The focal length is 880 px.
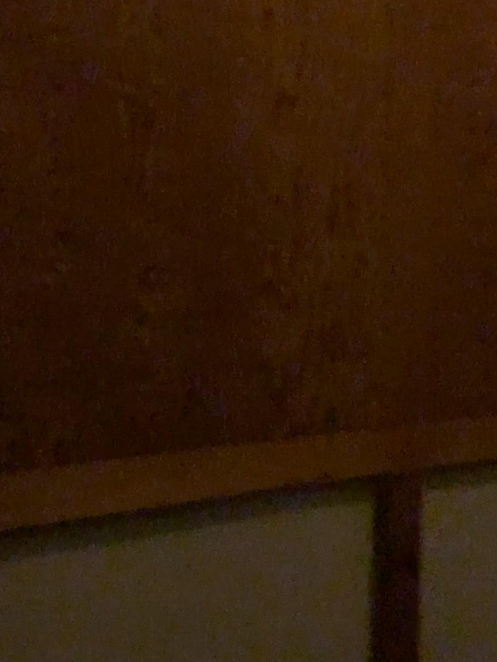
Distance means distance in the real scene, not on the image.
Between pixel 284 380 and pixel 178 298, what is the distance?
11.8 inches

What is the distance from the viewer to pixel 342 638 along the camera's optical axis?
2.00m

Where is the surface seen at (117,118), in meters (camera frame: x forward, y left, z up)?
(1.57, 0.24, 0.39)

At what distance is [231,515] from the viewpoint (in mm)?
1821

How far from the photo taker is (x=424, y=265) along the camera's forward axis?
6.44 ft

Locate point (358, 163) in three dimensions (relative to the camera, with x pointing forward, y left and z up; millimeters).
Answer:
(1847, -234, 355)

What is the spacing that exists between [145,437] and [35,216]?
0.47 metres

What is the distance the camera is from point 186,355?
1.70m

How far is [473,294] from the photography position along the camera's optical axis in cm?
204

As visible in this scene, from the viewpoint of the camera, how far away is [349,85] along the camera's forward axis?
1814 mm

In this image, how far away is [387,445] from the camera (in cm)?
197

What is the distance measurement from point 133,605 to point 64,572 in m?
0.17

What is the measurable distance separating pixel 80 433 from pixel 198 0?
33.1 inches

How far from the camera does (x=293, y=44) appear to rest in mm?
1734

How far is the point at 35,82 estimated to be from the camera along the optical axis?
4.85 ft

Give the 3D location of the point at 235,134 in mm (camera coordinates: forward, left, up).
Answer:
(1694, 25, 383)

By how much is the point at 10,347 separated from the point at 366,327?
2.53ft
